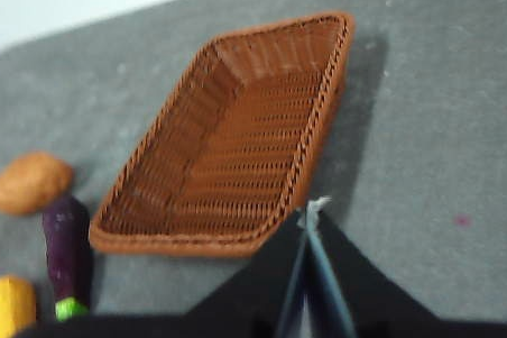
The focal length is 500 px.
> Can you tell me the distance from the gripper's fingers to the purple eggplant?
roughly 42.1cm
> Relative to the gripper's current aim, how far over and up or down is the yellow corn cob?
left 26.7cm and down 24.2cm
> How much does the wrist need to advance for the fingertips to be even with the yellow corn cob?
roughly 23.4cm
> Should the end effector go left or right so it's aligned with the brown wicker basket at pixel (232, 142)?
left
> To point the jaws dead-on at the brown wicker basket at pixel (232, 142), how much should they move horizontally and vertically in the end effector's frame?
left 8.5cm and down 14.1cm
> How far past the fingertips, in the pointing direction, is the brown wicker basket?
roughly 37.6cm
